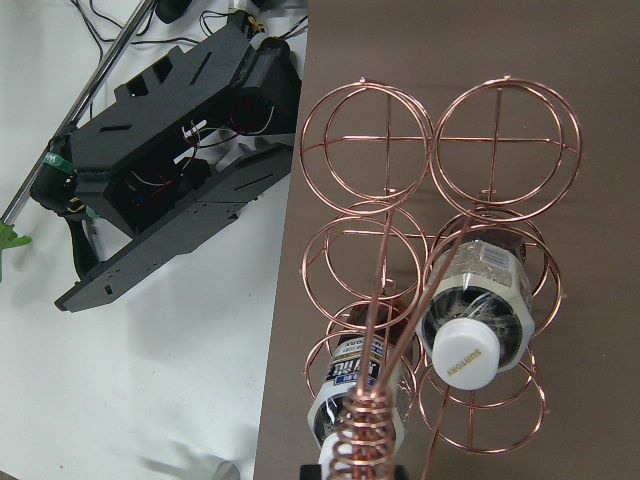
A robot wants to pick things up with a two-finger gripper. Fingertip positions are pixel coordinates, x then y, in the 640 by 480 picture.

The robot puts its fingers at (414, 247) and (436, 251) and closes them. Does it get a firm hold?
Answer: No

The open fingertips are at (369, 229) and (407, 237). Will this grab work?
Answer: Yes

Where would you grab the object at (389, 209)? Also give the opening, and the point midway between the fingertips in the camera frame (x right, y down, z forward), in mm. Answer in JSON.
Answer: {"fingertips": [[375, 228], [403, 232]], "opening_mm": 27, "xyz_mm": [66, -12, 449]}

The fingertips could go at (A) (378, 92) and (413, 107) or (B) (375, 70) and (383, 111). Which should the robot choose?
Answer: B

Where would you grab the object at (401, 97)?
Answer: [[370, 60], [376, 119]]

